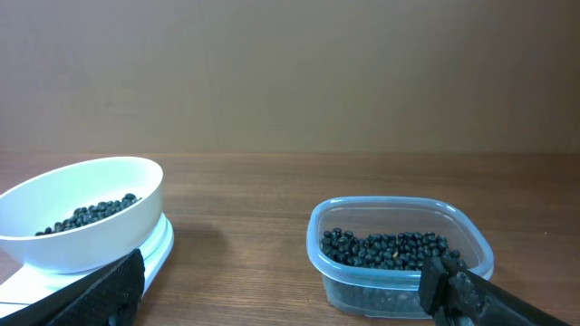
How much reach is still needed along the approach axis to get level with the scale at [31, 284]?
About 0.148 m.
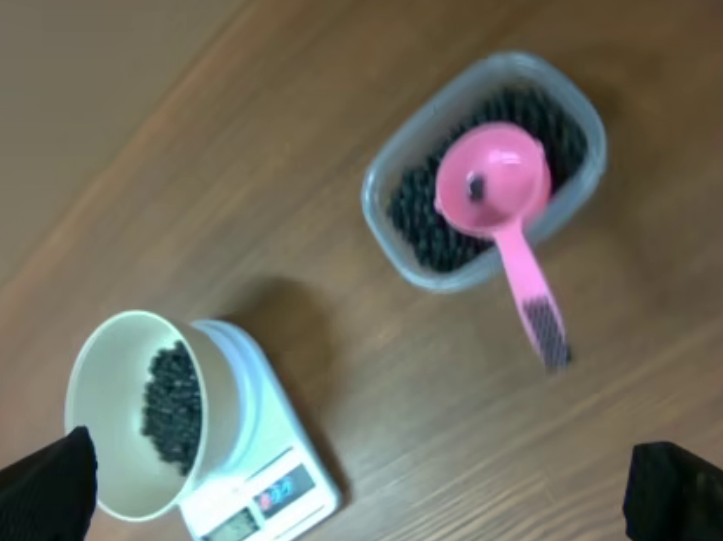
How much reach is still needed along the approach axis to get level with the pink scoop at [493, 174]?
About 0.304 m.
